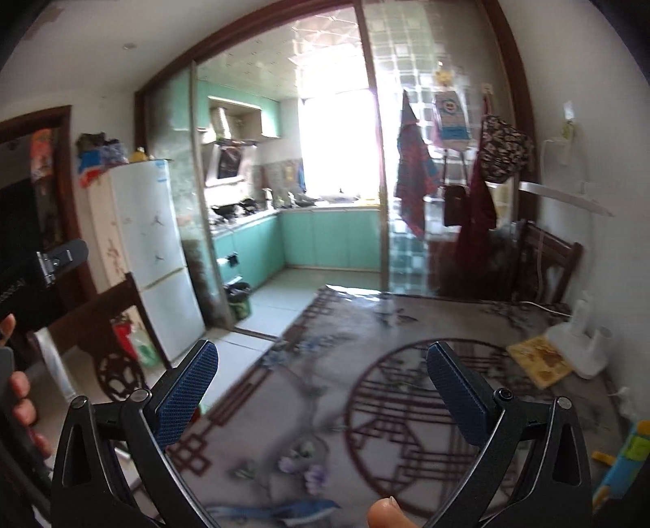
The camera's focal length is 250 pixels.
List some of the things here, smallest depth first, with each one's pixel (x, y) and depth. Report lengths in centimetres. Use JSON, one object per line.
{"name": "patterned black bag", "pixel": [505, 150], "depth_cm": 68.4}
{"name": "brown handbag", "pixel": [455, 197], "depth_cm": 95.9}
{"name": "white refrigerator", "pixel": [136, 229], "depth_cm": 128.7}
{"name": "black trash can", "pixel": [238, 293], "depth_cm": 206.4}

